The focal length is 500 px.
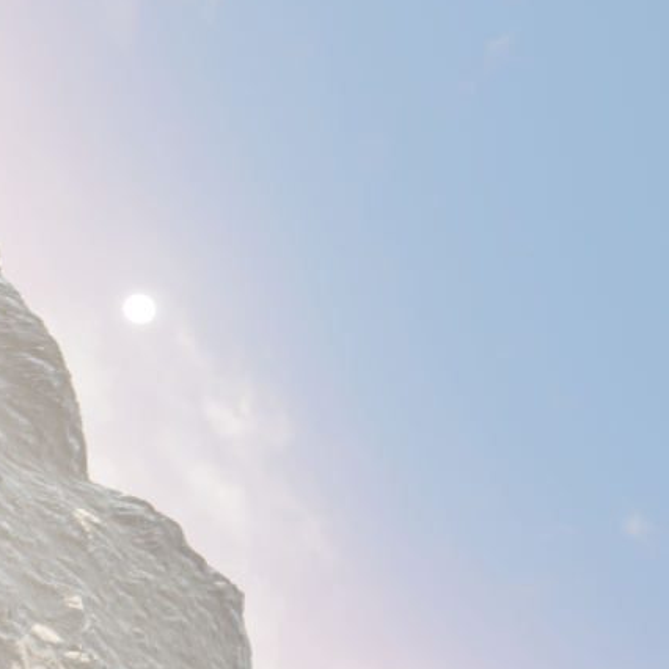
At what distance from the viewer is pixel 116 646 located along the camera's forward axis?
2749 inches

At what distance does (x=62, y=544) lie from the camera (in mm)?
79354

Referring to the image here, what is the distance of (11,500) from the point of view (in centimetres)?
7600

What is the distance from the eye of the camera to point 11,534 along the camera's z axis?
67456 millimetres

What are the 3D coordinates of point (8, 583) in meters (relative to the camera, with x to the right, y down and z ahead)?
(-35.74, 28.27, 57.23)

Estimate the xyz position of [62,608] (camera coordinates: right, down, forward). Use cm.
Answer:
(-3359, 3490, 6337)

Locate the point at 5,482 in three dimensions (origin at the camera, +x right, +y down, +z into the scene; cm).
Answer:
(-4852, 2311, 7871)

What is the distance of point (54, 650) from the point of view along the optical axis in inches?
2156

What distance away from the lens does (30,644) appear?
169 ft

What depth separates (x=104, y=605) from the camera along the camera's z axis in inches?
2994

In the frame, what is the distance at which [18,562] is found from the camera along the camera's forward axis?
63.3m
